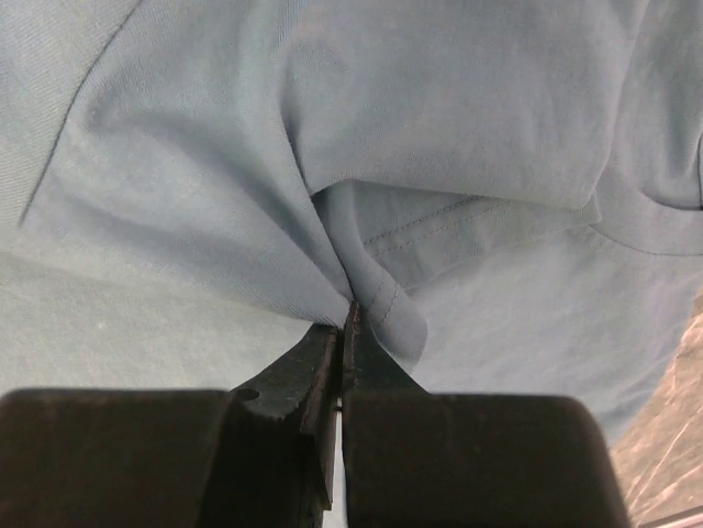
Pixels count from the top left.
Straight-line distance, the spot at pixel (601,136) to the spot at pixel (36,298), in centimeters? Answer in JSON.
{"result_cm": 20.6}

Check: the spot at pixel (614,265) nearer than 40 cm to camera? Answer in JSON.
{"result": true}

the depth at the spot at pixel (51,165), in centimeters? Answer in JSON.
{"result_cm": 12.9}

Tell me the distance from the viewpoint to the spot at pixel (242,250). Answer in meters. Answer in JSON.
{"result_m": 0.143}

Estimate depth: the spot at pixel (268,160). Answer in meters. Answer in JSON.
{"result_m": 0.135}

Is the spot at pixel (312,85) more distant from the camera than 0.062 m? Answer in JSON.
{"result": true}

